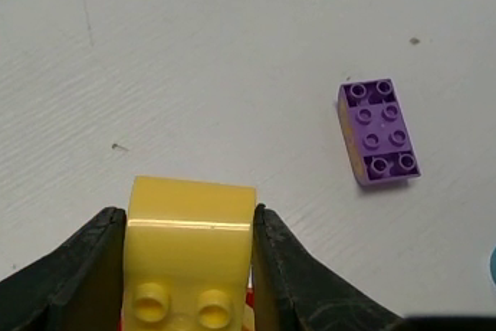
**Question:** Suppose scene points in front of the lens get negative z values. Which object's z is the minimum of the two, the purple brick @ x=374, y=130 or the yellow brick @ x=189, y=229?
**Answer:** the purple brick

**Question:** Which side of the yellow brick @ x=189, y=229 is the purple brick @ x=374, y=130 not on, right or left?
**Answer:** left

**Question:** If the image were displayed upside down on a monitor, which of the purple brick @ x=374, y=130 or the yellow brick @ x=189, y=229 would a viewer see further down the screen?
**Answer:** the purple brick

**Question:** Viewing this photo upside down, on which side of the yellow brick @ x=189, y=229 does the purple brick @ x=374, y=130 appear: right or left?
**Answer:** left

